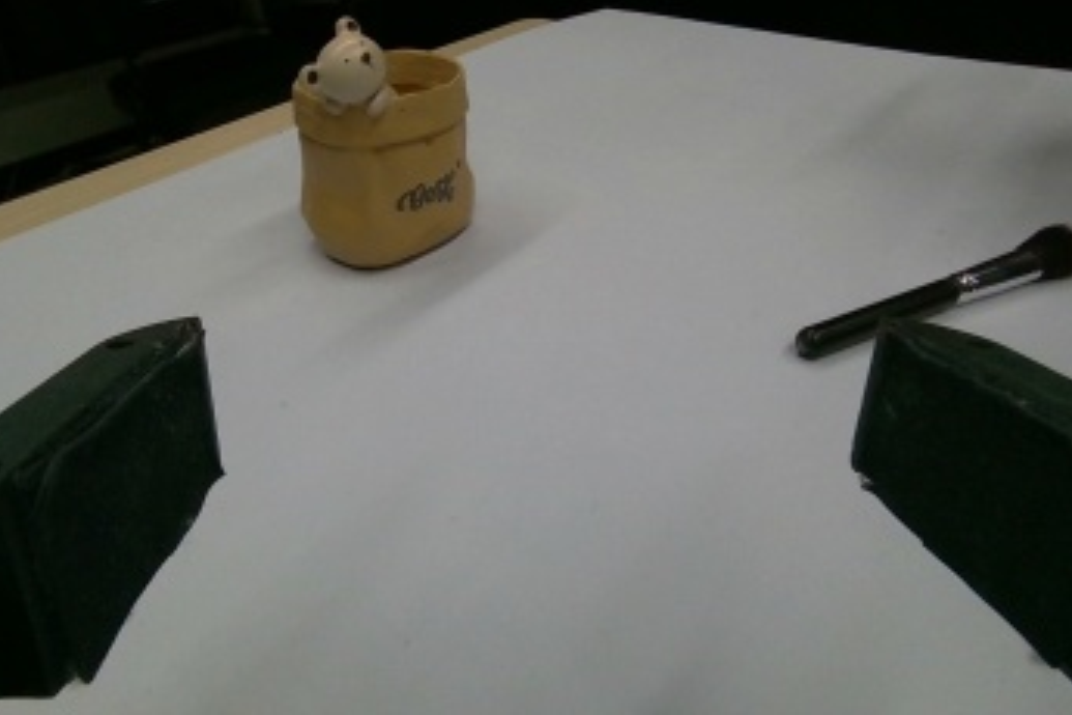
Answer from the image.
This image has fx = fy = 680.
Is the cup small enough across to fit a 6.4 inches opening? Yes
What's the camera depth reading for the cup, in inches? Tell me briefly. The camera depth at the cup is 11 inches.
Kindly provide the distance between the brush @ (943, 290) and the cup @ (386, 156). Measure in inches. Tell me briefly. The brush and the cup are 9 inches apart.
